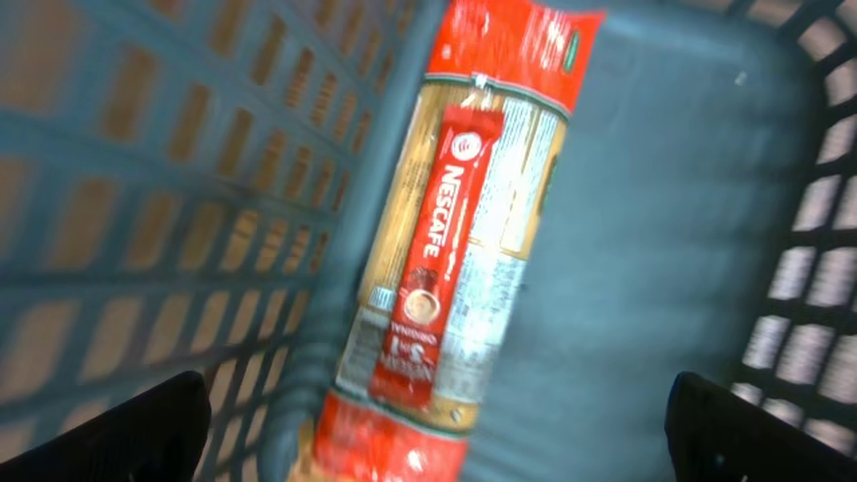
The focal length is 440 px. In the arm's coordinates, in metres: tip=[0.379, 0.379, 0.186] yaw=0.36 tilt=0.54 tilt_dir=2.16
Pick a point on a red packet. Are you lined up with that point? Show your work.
Red packet: at (472, 127)
Spot straight below the gripper: (461, 326)
Error right in the image ≈ 0.006 m
Error up in the image ≈ 0.100 m
Image right, in the arm's axes = (cos(yaw), sin(yaw)) = (cos(0.36), sin(0.36)) = (0.936, 0.352)
Image up, in the arm's axes = (-sin(yaw), cos(yaw)) = (-0.352, 0.936)
Move = error right × image right + error up × image up = 0.006 × (0.936, 0.352) + 0.100 × (-0.352, 0.936) = (-0.030, 0.096) m
Goal = tip + move = (0.379, 0.379) + (-0.030, 0.096) = (0.349, 0.475) m
Length of the move = √((-0.030)² + 0.096²) = 0.101 m
Lined up (within 0.02 m)? 0.101 ≥ 0.02, so no
